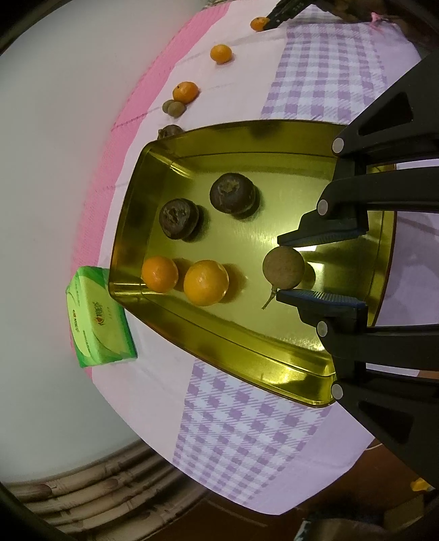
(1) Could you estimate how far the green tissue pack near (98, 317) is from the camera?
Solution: 22.1 centimeters
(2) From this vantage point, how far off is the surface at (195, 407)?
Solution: 19.6 centimeters
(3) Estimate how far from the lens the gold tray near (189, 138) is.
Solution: 16.5 centimeters
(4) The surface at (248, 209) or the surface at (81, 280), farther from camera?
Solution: The surface at (81, 280)
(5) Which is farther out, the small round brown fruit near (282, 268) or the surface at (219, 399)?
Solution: The surface at (219, 399)
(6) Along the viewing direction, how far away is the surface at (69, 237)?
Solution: 36.4 centimeters
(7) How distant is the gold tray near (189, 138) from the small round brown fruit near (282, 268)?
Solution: 15.1 centimeters
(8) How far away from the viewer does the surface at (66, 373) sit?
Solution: 39.6 centimeters
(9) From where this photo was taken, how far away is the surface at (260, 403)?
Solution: 16.0 centimeters
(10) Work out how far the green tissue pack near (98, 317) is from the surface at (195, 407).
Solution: 16.1 centimeters
